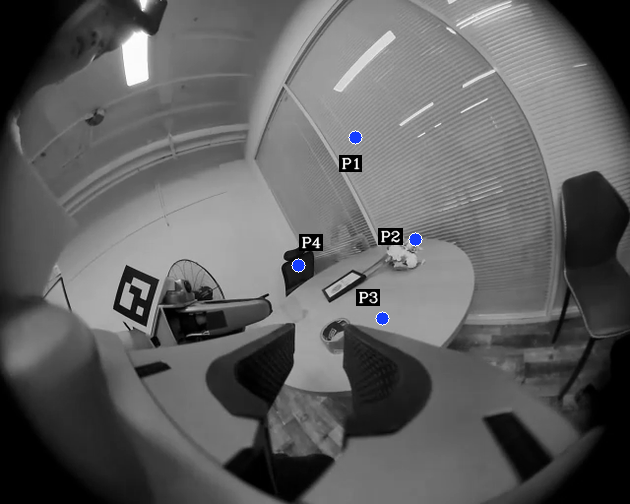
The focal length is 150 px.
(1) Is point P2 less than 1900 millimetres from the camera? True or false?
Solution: true
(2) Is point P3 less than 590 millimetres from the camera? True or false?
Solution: true
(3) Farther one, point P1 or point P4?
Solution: point P4
